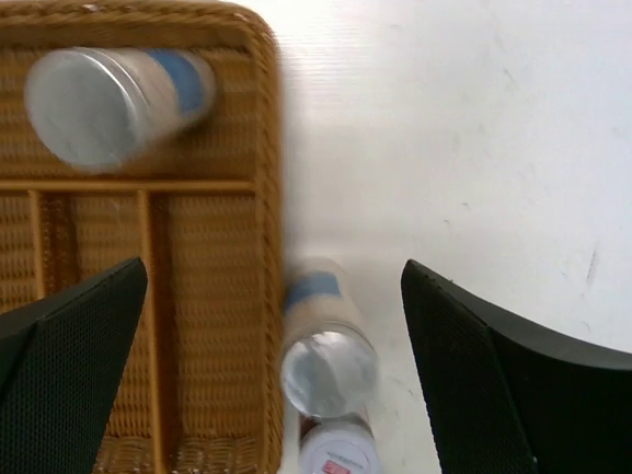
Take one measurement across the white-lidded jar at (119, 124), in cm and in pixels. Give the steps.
Actual size: about 6.2 cm
Edges: (118, 166), (121, 49)
Apparent size = sqrt((121 - 118)^2 + (166 - 49)^2) = 117 px
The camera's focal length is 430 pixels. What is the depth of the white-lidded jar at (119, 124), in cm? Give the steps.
Depth = focal length * actual size / apparent size = 430 * 6.2 / 117 = 22.8 cm
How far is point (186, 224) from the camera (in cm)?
37.8
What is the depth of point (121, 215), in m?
0.377
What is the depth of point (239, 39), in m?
0.319
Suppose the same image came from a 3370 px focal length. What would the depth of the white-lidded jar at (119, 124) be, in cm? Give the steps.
Depth = focal length * actual size / apparent size = 3370 * 6.2 / 117 = 178.6 cm
